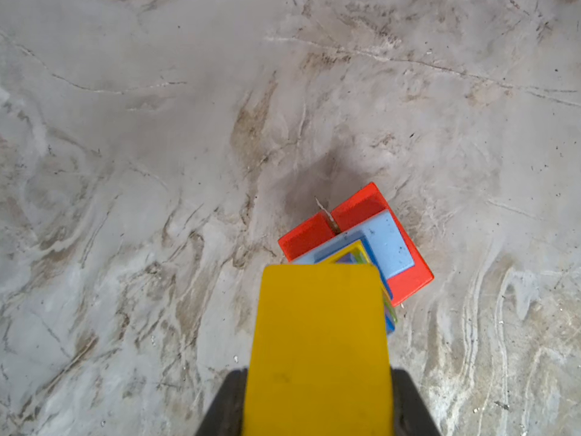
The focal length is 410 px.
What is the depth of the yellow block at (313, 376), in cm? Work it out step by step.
True size ≈ 3.0 cm
Opposite edges: (247, 377), (390, 376)
Size in the image = √((390 − 247)² + (377 − 376)²) = 143 px
Distance from the camera = focal length × true size / size in the image = 410 × 3.0 / 143 = 8.6 cm
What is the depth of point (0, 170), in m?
0.299
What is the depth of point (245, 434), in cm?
7.8
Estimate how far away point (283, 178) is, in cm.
27.9
